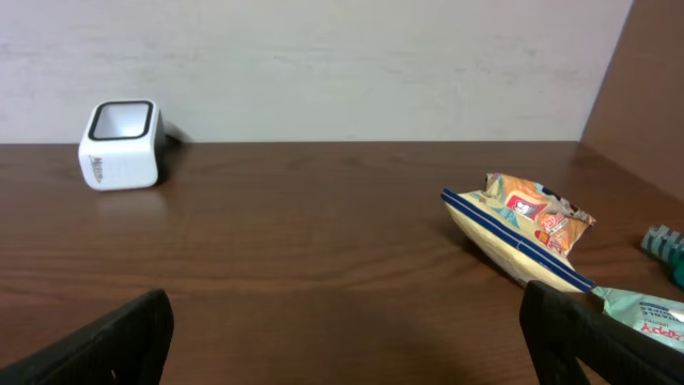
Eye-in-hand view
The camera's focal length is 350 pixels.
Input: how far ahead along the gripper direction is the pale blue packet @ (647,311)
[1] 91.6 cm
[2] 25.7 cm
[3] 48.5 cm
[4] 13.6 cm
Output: 4
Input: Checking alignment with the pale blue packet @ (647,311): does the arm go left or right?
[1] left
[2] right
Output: 2
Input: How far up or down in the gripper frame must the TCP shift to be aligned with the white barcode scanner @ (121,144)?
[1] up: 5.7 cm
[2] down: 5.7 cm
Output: 2
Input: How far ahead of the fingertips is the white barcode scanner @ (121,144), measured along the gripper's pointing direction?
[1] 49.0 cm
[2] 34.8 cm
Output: 2
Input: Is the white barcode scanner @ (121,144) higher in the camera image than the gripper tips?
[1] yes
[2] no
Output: 1
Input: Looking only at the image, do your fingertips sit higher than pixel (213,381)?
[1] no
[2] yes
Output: 2
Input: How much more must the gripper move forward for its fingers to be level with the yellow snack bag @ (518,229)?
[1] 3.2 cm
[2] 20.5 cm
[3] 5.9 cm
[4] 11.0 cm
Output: 2
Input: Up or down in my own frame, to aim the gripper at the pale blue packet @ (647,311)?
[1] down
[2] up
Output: 1
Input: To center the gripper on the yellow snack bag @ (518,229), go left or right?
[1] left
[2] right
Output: 2
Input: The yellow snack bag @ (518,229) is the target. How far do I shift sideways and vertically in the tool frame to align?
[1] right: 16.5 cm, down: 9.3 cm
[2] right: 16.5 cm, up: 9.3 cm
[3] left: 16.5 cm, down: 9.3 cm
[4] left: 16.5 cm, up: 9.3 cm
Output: 1
